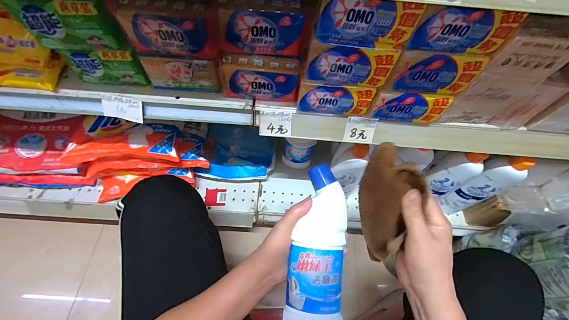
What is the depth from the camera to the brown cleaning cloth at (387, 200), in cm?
32.1
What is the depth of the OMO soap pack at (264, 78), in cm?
39.1
